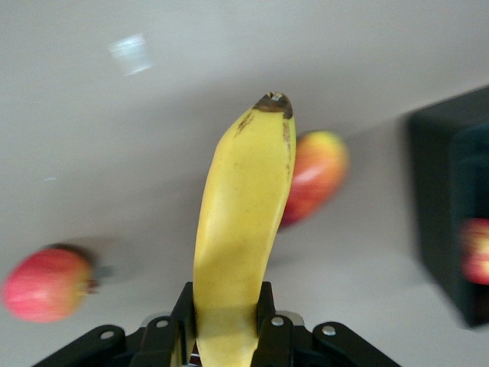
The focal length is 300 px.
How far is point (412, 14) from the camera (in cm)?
28.2
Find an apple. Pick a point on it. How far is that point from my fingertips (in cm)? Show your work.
Where the fingertips would meet: at (228, 298), depth ≈ 16.4 cm
Apple: at (44, 290), depth ≈ 30.5 cm
Forward = object depth - fingertip depth = 30.5 - 16.4 = 14.1 cm
Right of the fingertips ≈ -20.0 cm
Down from the fingertips ≈ 4.5 cm
Total distance = √(forward² + right² + down²) = √(14.1² + (-20.0)² + 4.5²) = 24.9 cm
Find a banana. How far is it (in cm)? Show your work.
Location: (247, 189)
Edge pixels: (199, 220), (274, 236)
Size in the image = √((274 - 199)² + (236 - 220)²) = 77 px
Actual size ≈ 3.3 cm
Distance from the camera = focal length × actual size / size in the image = 300 × 3.3 / 77 = 12.9 cm
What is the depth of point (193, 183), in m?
0.335
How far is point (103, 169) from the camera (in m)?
0.320
